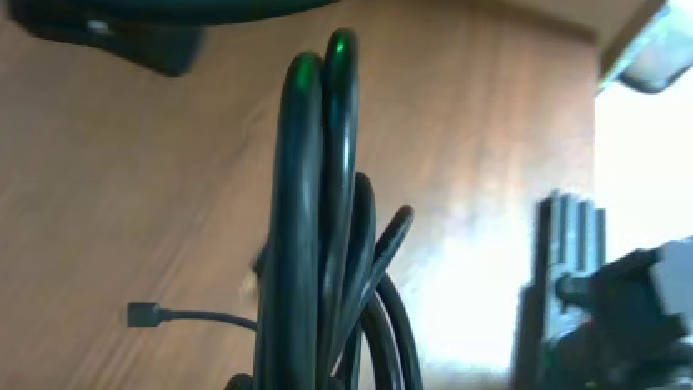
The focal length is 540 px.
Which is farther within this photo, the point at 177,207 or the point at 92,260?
the point at 177,207

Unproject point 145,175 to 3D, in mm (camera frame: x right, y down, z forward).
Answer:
(-196, -19, 514)

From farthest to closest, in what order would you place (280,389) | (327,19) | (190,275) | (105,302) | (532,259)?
(327,19) > (532,259) > (190,275) > (105,302) > (280,389)

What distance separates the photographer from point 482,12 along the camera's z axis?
79.2 cm

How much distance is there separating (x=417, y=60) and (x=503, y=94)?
0.115 m

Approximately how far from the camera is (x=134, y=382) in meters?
0.404

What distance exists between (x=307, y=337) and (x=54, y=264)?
0.440 meters

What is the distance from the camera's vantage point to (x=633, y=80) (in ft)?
7.285

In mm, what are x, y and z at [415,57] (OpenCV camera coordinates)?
(86, -174, 706)

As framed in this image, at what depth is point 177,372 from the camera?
41.7 cm

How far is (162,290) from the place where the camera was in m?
0.452

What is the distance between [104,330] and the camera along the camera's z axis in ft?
1.381

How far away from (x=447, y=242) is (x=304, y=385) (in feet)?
1.587

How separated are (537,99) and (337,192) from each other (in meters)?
0.670

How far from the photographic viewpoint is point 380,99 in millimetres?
647

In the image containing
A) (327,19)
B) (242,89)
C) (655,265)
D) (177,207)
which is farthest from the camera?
(327,19)

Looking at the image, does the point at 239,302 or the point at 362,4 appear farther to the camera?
the point at 362,4

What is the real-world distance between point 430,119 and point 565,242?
0.202 m

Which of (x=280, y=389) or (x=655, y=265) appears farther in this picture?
(x=655, y=265)

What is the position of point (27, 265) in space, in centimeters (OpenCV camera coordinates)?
(-27.3, 6.0, 43.6)

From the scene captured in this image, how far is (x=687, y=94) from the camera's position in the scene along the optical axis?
2.274 metres

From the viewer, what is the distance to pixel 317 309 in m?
0.089

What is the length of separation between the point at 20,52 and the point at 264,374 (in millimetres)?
629
